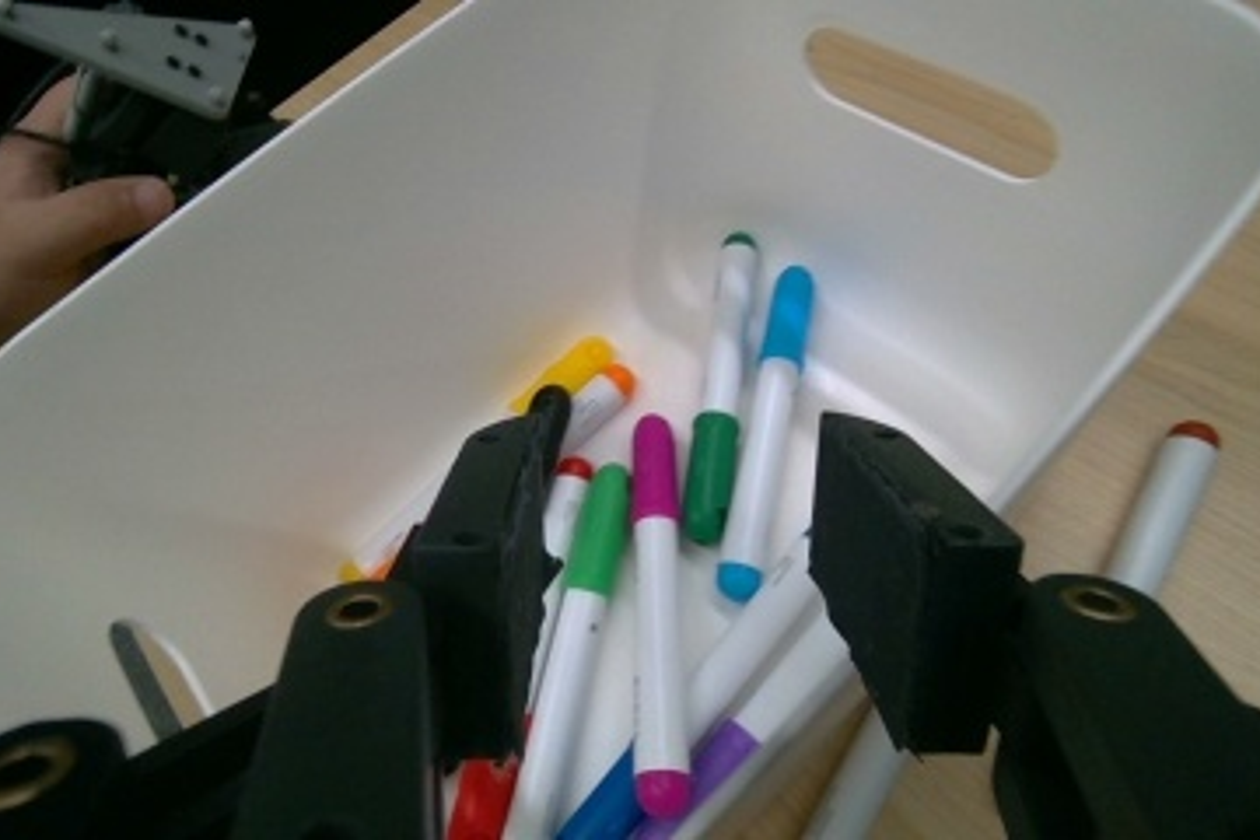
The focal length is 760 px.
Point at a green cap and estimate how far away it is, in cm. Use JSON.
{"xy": [596, 544], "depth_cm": 25.2}
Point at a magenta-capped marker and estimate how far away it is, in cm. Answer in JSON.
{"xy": [656, 449], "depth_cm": 26.7}
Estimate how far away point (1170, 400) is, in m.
0.261
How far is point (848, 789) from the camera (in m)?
0.212
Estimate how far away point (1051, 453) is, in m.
0.115
